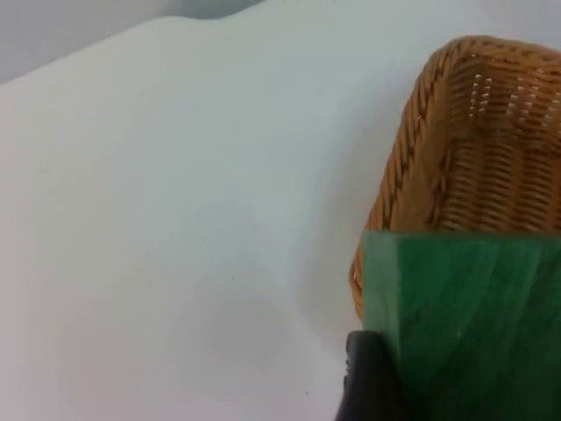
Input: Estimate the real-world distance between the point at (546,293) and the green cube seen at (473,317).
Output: 0.013 m.
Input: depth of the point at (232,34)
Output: 0.419 m.
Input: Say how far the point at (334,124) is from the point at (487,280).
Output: 0.294 m.
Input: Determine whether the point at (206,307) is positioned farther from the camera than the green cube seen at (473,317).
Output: Yes.
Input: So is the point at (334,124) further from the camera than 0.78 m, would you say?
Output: No.
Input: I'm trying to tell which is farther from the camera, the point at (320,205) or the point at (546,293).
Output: The point at (320,205).
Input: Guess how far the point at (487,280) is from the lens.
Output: 0.095 m.
